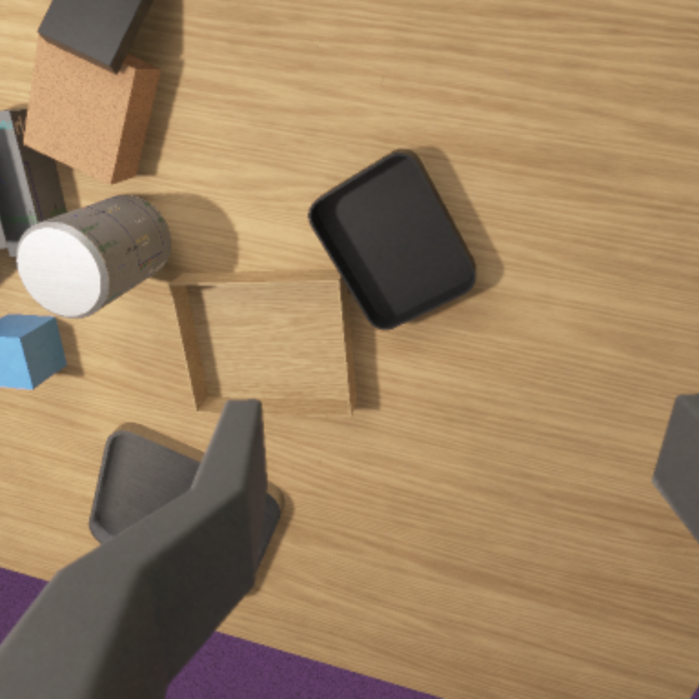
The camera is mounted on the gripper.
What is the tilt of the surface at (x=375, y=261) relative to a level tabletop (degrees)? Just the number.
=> 0
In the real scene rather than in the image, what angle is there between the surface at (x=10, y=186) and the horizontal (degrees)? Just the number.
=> 0
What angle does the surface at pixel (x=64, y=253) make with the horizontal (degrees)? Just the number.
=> 0
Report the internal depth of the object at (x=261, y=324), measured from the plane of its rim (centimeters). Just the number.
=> 2.8
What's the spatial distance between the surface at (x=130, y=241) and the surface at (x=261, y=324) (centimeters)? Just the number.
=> 13.6
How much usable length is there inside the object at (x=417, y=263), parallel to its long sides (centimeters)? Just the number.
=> 11.6
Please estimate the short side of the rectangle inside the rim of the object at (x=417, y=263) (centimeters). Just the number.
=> 9.0
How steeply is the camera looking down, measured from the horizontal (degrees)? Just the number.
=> 63
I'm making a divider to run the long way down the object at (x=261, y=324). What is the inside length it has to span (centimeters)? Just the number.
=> 14.6
